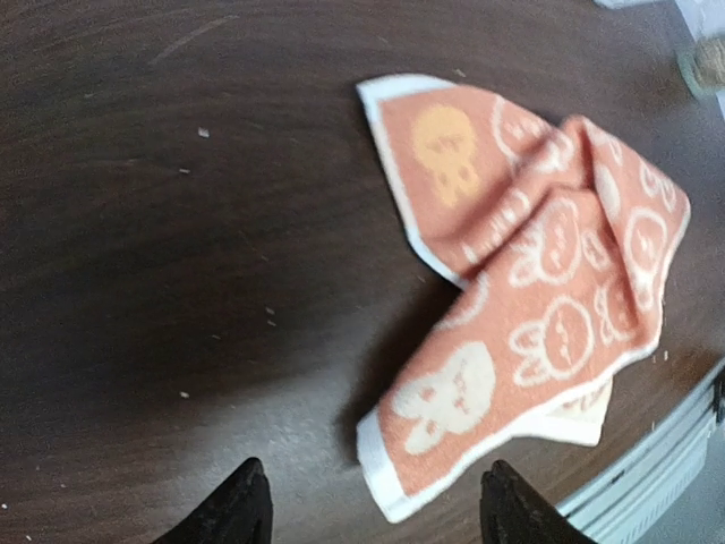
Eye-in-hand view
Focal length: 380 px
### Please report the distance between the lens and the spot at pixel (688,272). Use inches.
~12.1 inches

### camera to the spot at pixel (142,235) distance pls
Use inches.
~6.1 inches

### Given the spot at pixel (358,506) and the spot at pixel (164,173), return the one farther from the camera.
the spot at pixel (358,506)

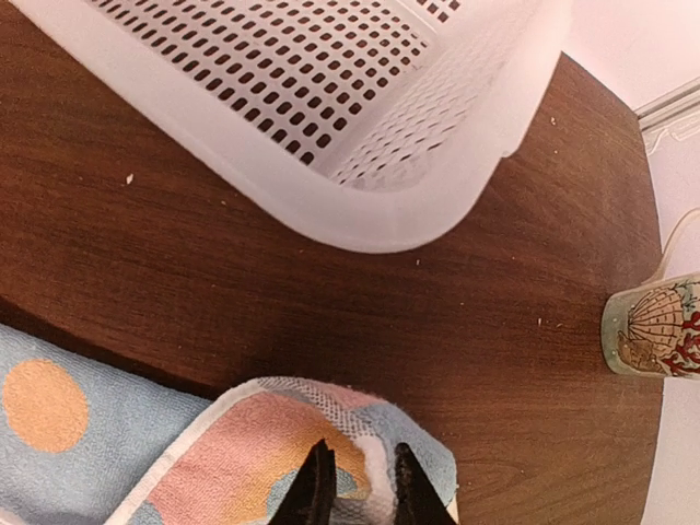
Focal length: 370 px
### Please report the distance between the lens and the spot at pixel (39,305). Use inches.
~5.1 inches

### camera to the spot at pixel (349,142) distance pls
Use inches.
~7.7 inches

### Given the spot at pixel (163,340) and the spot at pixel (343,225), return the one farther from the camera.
the spot at pixel (163,340)

